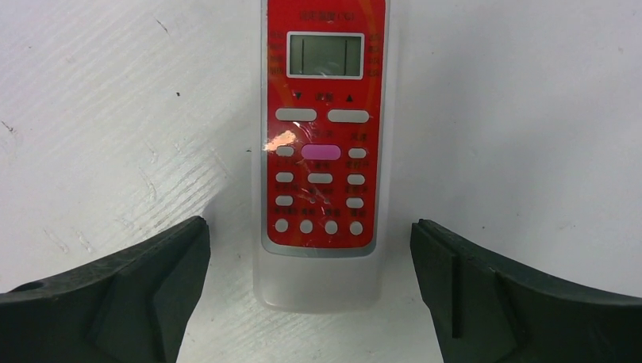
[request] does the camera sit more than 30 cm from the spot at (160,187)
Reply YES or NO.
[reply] NO
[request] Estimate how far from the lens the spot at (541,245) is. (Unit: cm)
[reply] roughly 15.4 cm
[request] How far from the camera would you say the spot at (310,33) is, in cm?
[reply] roughly 12.1 cm
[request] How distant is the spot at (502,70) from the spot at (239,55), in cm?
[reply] roughly 10.7 cm
